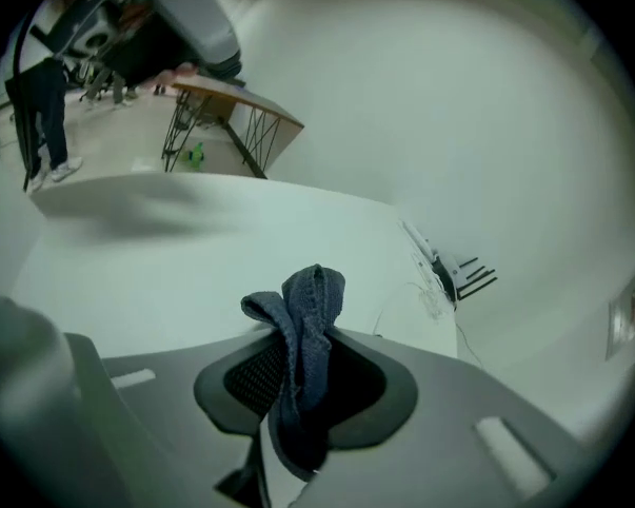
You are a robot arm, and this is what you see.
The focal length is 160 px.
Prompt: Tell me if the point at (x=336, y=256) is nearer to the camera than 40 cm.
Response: yes

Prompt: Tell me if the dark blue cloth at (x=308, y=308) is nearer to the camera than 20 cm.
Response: yes

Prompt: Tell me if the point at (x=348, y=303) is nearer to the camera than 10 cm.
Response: no

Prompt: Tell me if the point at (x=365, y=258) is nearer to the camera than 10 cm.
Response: no

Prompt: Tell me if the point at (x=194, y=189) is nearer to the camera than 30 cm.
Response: yes

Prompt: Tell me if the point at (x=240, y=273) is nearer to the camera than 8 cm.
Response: no

